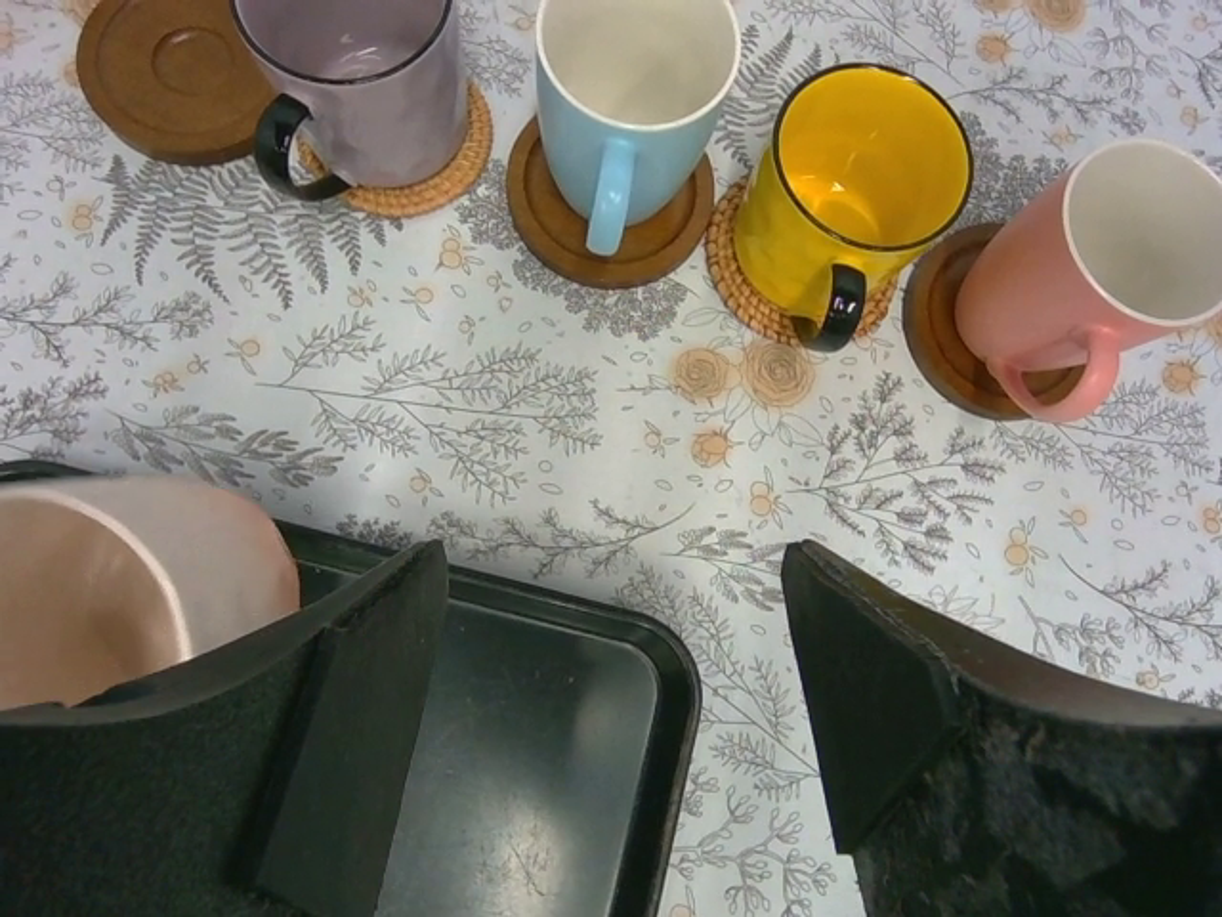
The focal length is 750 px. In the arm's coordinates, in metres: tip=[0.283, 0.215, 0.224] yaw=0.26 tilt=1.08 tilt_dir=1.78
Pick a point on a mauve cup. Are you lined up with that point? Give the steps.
Mauve cup: at (375, 94)
Going straight down, the gripper lands at: (581, 593)
Offset right in the picture ~ -0.088 m
Offset up in the picture ~ 0.197 m
Picture right, in the arm's axes = (cos(yaw), sin(yaw)) = (cos(0.26), sin(0.26)) = (0.966, 0.257)
Picture up, in the arm's axes = (-sin(yaw), cos(yaw)) = (-0.257, 0.966)
Move = offset right * picture right + offset up * picture up = -0.088 * (0.966, 0.257) + 0.197 * (-0.257, 0.966) = (-0.136, 0.168) m
New position = tip + move = (0.283, 0.215) + (-0.136, 0.168) = (0.147, 0.383) m
Distance to move = sqrt((-0.136)**2 + 0.168**2) = 0.216 m
Lined up (within 0.02 m)? 0.216 >= 0.02, so no
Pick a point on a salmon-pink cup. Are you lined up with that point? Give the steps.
Salmon-pink cup: at (1104, 228)
Going straight down, the gripper lands at: (581, 593)
Offset right in the picture ~ 0.233 m
Offset up in the picture ~ 0.161 m
Picture right, in the arm's axes = (cos(yaw), sin(yaw)) = (cos(0.26), sin(0.26)) = (0.966, 0.257)
Picture up, in the arm's axes = (-sin(yaw), cos(yaw)) = (-0.257, 0.966)
Move = offset right * picture right + offset up * picture up = 0.233 * (0.966, 0.257) + 0.161 * (-0.257, 0.966) = (0.184, 0.215) m
New position = tip + move = (0.283, 0.215) + (0.184, 0.215) = (0.467, 0.430) m
Distance to move = sqrt(0.184**2 + 0.215**2) = 0.283 m
Lined up (within 0.02 m)? 0.283 >= 0.02, so no
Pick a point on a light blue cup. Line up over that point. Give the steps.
Light blue cup: at (634, 75)
Going straight down, the gripper lands at: (581, 593)
Offset right in the picture ~ 0.022 m
Offset up in the picture ~ 0.243 m
Picture right, in the arm's axes = (cos(yaw), sin(yaw)) = (cos(0.26), sin(0.26)) = (0.966, 0.257)
Picture up, in the arm's axes = (-sin(yaw), cos(yaw)) = (-0.257, 0.966)
Move = offset right * picture right + offset up * picture up = 0.022 * (0.966, 0.257) + 0.243 * (-0.257, 0.966) = (-0.041, 0.240) m
New position = tip + move = (0.283, 0.215) + (-0.041, 0.240) = (0.242, 0.455) m
Distance to move = sqrt((-0.041)**2 + 0.240**2) = 0.243 m
Lined up before moving (within 0.02 m)? 0.243 >= 0.02, so no
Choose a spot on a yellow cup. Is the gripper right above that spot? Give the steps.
Yellow cup: at (863, 172)
Going straight down, the gripper lands at: (581, 593)
Offset right in the picture ~ 0.140 m
Offset up in the picture ~ 0.209 m
Picture right, in the arm's axes = (cos(yaw), sin(yaw)) = (cos(0.26), sin(0.26)) = (0.966, 0.257)
Picture up, in the arm's axes = (-sin(yaw), cos(yaw)) = (-0.257, 0.966)
Move = offset right * picture right + offset up * picture up = 0.140 * (0.966, 0.257) + 0.209 * (-0.257, 0.966) = (0.082, 0.238) m
New position = tip + move = (0.283, 0.215) + (0.082, 0.238) = (0.365, 0.453) m
Distance to move = sqrt(0.082**2 + 0.238**2) = 0.252 m
Lined up (within 0.02 m)? 0.252 >= 0.02, so no
